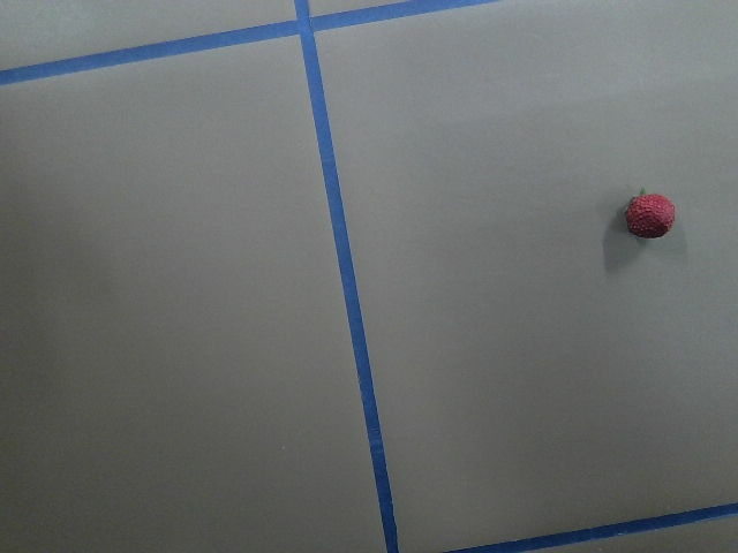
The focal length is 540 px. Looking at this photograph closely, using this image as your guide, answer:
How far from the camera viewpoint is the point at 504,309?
1.255 feet

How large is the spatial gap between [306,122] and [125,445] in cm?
26.5

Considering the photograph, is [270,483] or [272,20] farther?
[270,483]

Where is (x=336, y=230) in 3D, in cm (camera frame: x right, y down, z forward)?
(-2.4, -3.4, 37.8)

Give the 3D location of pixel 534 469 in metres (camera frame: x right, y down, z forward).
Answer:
(0.120, 0.139, 0.391)

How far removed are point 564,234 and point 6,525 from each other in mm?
458

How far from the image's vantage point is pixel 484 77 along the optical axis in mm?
371

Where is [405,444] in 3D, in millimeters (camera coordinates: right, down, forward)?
(26, 120, 390)

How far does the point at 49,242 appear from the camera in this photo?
377 mm

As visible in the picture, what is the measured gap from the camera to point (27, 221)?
1.233ft

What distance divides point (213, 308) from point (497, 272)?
20.3cm

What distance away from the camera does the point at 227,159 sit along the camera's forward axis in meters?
0.37

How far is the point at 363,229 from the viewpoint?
0.38 m

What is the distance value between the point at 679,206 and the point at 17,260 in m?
0.47

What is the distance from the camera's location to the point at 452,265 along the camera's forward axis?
380 mm

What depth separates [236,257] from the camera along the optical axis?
0.38 meters

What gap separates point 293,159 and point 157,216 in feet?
0.34

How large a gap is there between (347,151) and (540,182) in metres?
0.14

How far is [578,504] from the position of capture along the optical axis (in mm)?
394
